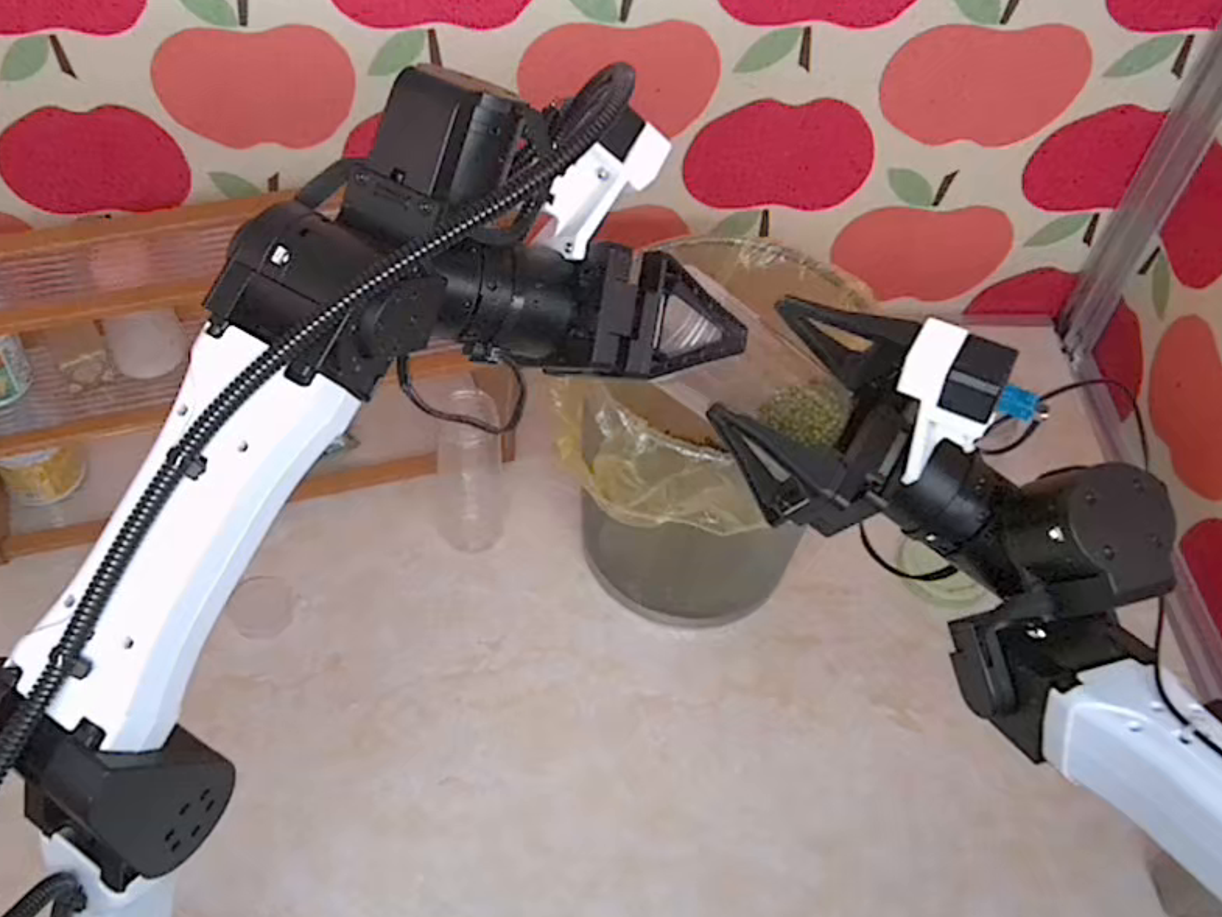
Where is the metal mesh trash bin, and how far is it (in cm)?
(660, 572), 100.0 cm
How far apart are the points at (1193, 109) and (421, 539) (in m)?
0.81
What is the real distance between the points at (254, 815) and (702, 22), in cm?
78.0
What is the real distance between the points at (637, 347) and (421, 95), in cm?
16.1
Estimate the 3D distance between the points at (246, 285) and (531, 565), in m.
0.60
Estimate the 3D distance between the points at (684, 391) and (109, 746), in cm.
35.6
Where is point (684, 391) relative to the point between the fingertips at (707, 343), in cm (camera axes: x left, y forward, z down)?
1.3, -0.1, 2.7
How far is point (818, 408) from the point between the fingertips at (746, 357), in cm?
5.9
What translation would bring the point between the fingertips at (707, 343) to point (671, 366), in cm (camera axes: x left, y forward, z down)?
3.1, -6.4, 1.7
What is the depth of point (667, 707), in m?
0.95
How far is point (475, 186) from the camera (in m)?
0.53
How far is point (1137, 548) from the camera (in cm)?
55.1
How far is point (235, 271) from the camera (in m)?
0.49
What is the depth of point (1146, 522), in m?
0.55
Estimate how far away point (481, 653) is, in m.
0.98
